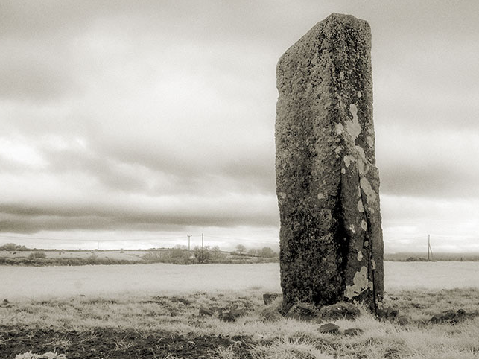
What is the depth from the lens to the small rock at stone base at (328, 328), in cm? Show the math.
Edge pixels: (317, 328), (339, 330)
Actual span parallel to the image plane ≈ 22.4 cm
Apparent span = √((339 − 317)² + (330 − 328)²) = 22 px
Focal length ≈ 460 px
Depth = focal length × actual span / apparent span = 460 × 22.4 / 22 = 468.4 cm
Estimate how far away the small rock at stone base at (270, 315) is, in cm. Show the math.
Edge pixels: (261, 315), (282, 316)
Actual span parallel to the image plane ≈ 27.4 cm
Apparent span = √((282 − 261)² + (316 − 315)²) = 21 px
Depth = focal length × actual span / apparent span = 460 × 27.4 / 21 = 600.2 cm
